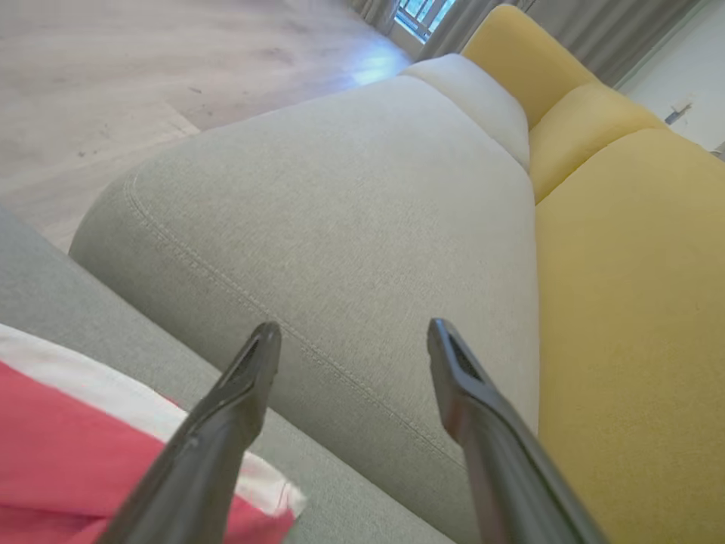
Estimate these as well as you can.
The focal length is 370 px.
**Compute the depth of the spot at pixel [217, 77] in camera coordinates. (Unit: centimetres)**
The camera is 123.6 cm from the spot at pixel [217, 77].

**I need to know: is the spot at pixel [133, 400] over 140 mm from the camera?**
Yes

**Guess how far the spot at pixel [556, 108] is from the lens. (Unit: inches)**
The spot at pixel [556, 108] sits about 79.0 in away.

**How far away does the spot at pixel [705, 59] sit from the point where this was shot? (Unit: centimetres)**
Looks like 170.6 cm.

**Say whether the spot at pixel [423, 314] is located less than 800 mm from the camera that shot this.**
Yes

